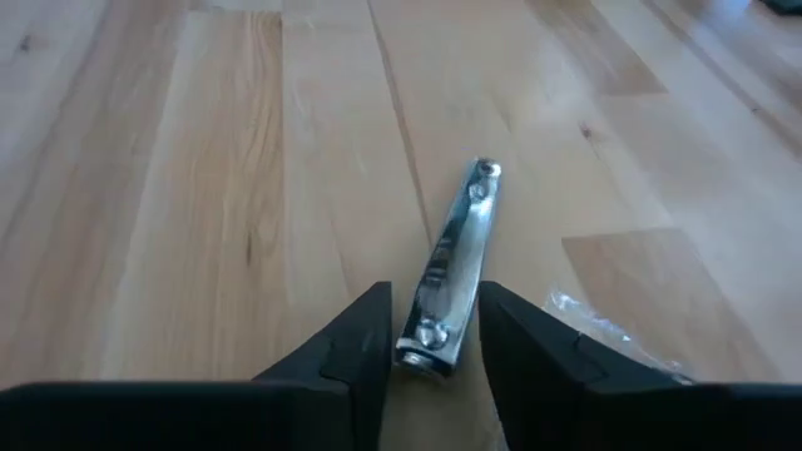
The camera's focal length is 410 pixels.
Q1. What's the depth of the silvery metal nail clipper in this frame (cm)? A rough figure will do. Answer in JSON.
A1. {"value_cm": 10}

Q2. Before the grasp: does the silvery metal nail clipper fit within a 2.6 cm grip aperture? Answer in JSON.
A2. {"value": true}

